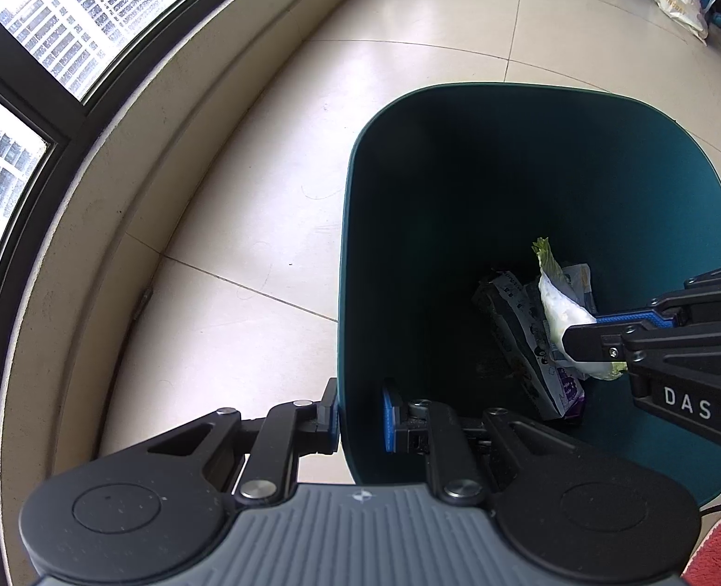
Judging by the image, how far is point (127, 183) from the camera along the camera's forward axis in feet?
1.29

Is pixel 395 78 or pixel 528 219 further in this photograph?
pixel 395 78

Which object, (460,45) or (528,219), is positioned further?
(460,45)

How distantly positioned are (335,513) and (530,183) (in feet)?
0.72

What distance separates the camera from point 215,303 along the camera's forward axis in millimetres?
424

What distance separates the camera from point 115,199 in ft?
1.26

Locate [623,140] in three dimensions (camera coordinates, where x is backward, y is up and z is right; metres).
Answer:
(-0.144, 0.092, 0.151)

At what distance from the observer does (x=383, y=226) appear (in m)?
0.17

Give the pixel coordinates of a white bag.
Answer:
(681, 11)

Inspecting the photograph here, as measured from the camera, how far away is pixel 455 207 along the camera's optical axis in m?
0.22

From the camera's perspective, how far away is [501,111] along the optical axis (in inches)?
6.11

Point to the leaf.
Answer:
(558, 296)

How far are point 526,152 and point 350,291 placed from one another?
0.14m

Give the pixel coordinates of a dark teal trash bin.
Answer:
[667,146]

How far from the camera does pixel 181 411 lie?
0.39 meters

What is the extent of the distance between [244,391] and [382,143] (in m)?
0.33

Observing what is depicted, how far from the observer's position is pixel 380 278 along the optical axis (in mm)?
165

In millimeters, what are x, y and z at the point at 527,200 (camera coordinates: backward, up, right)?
(-214, 66, 115)

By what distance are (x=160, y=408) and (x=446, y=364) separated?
0.38 m

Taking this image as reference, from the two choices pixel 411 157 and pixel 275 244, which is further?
pixel 275 244
